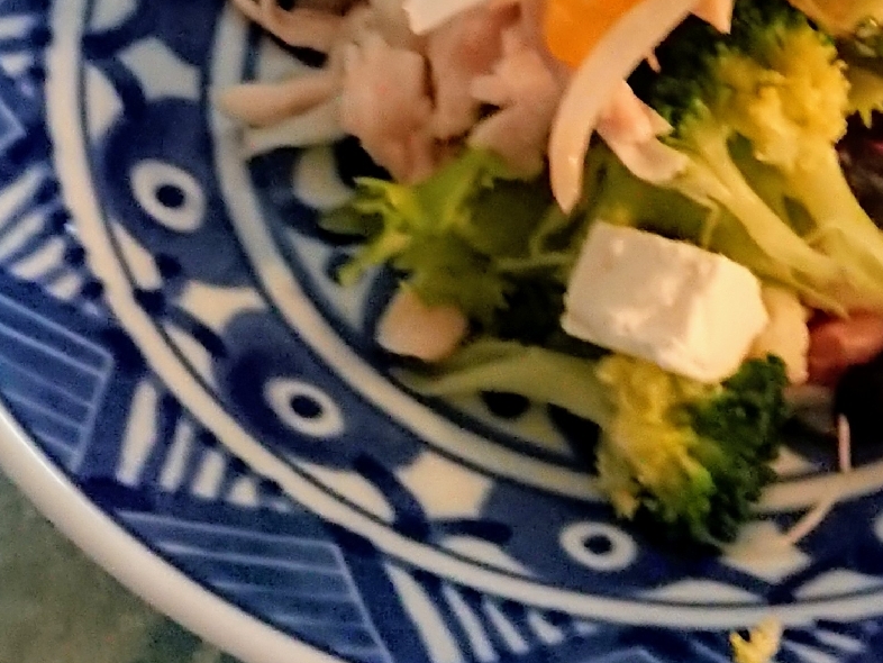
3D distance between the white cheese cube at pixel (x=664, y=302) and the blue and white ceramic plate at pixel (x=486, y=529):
3 cm
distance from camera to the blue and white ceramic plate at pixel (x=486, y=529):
33 cm
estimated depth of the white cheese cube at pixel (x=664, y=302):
33 cm
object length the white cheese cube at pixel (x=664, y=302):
2 cm
